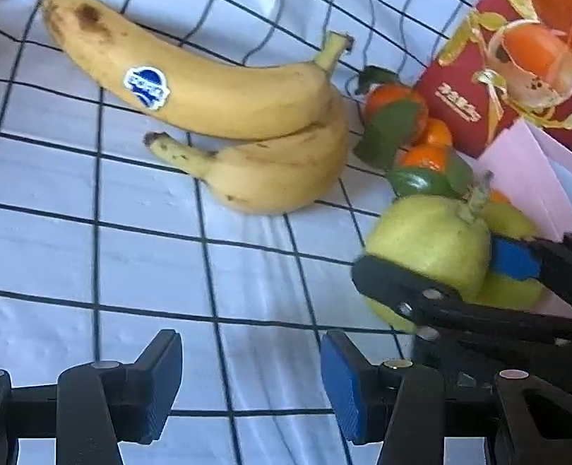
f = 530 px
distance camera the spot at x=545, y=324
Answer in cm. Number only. 16.8
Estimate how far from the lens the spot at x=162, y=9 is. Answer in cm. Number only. 28.6
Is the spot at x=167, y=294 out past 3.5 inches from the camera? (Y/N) Y
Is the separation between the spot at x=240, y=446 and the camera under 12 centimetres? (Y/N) N
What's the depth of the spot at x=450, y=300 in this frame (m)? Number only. 0.187
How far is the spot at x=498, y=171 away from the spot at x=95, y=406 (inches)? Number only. 14.5
